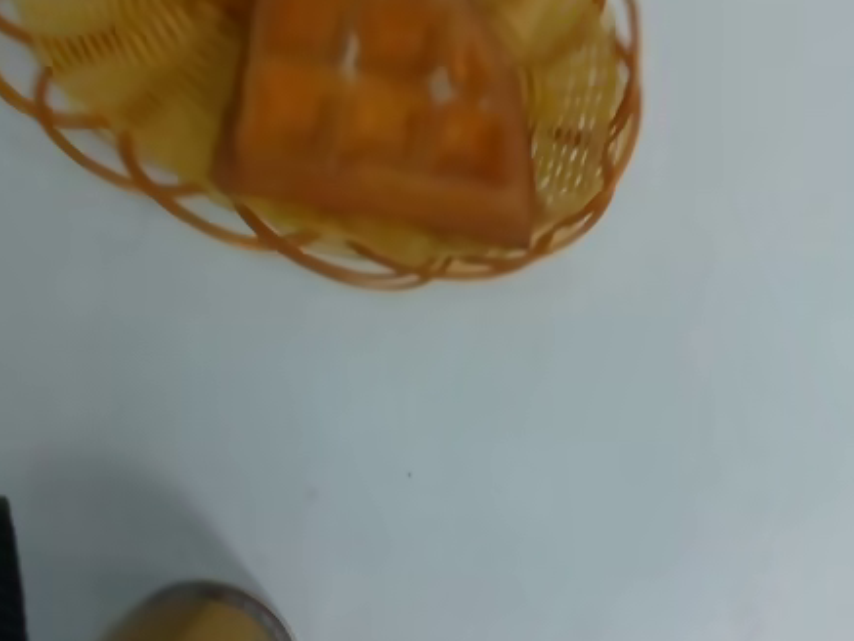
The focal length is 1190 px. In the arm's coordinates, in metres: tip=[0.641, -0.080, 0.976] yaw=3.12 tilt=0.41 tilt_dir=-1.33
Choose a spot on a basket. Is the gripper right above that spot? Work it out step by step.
Basket: pixel (57, 2)
Where the gripper would land: (500, 383)
Offset right in the image ≈ -0.126 m
Offset up in the image ≈ 0.110 m
Image right, in the arm's axes = (cos(yaw), sin(yaw)) = (cos(3.12), sin(3.12)) = (-1.000, 0.022)
Image up, in the arm's axes = (-sin(yaw), cos(yaw)) = (-0.022, -1.000)
Move = offset right × image right + offset up × image up = -0.126 × (-1.000, 0.022) + 0.110 × (-0.022, -1.000) = (0.124, -0.113) m
Goal = tip + move = (0.641, -0.080) + (0.124, -0.113) = (0.765, -0.193) m
Distance to move = √(0.124² + (-0.113)²) = 0.168 m
Lined up (within 0.02 m)? 0.168 ≥ 0.02, so no
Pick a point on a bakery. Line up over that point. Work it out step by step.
Bakery: pixel (370, 71)
Where the gripper would land: (500, 383)
Offset right in the image ≈ -0.034 m
Offset up in the image ≈ 0.087 m
Image right, in the arm's axes = (cos(yaw), sin(yaw)) = (cos(3.12), sin(3.12)) = (-1.000, 0.022)
Image up, in the arm's axes = (-sin(yaw), cos(yaw)) = (-0.022, -1.000)
Move = offset right × image right + offset up × image up = -0.034 × (-1.000, 0.022) + 0.087 × (-0.022, -1.000) = (0.032, -0.088) m
Goal = tip + move = (0.641, -0.080) + (0.032, -0.088) = (0.673, -0.168) m
Distance to move = √(0.032² + (-0.088)²) = 0.094 m
Already lined up (within 0.02 m)? 0.094 ≥ 0.02, so no
